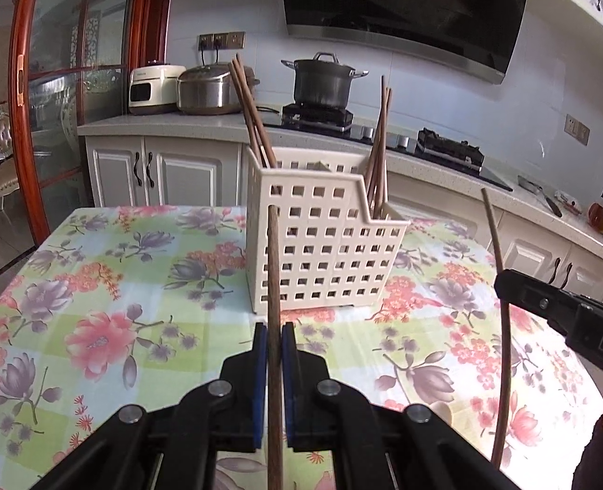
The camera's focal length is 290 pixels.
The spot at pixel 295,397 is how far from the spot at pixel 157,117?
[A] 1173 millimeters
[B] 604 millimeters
A
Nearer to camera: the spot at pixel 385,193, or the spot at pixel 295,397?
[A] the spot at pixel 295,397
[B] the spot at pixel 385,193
A
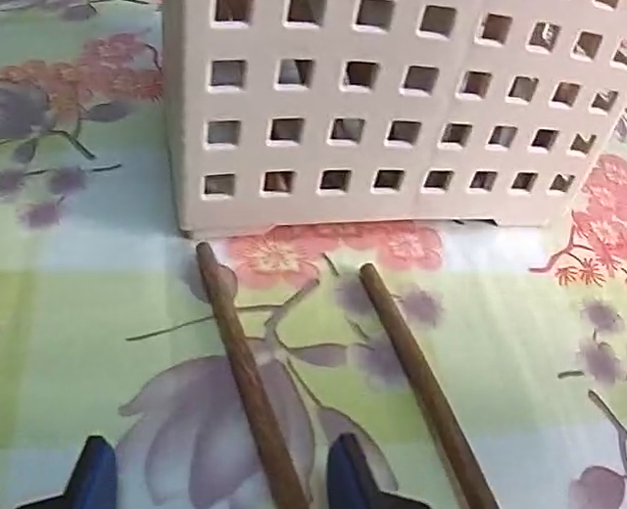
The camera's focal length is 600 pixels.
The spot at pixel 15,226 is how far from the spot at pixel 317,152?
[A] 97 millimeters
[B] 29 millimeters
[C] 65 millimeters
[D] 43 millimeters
A
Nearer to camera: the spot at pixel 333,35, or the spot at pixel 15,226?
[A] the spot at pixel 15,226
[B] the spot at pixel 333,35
B
